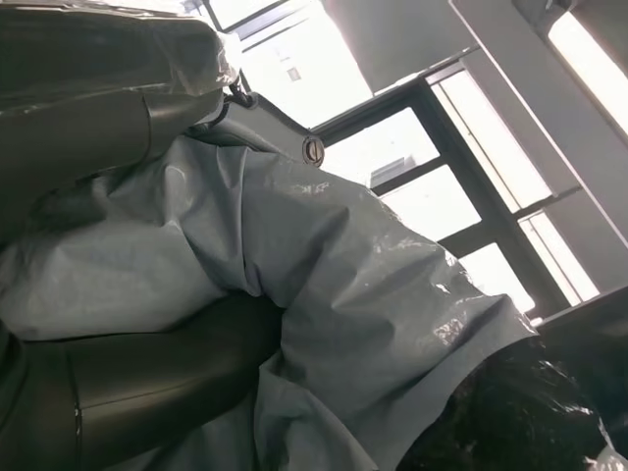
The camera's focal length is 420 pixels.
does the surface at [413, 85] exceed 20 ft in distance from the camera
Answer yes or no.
No.
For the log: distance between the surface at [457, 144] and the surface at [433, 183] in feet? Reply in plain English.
Somewhere around 1 ft.
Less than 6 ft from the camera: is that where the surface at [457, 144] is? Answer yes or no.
No.
